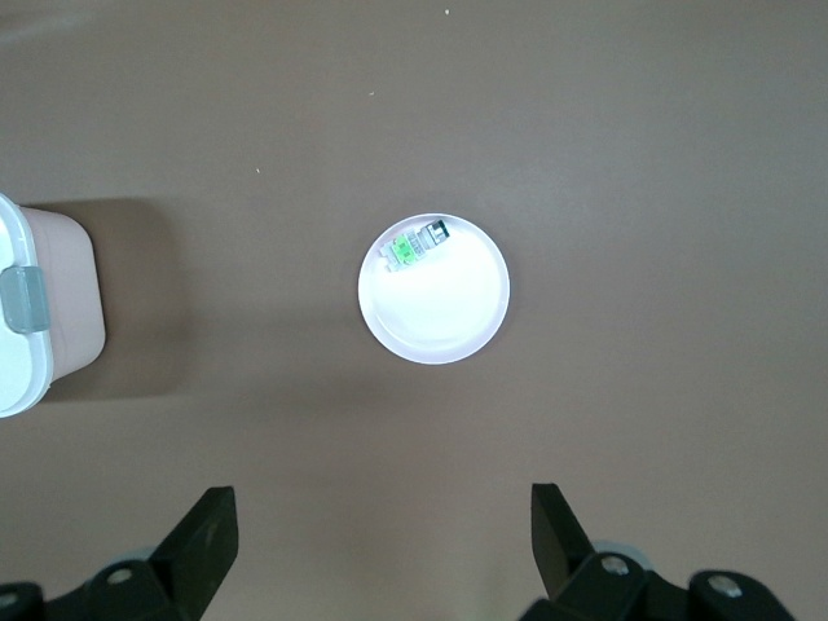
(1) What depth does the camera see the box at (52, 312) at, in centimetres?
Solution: 53.0
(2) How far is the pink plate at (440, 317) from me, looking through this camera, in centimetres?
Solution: 63.1
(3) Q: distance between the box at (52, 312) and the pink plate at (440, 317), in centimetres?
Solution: 43.1
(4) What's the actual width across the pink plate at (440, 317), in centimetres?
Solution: 18.6
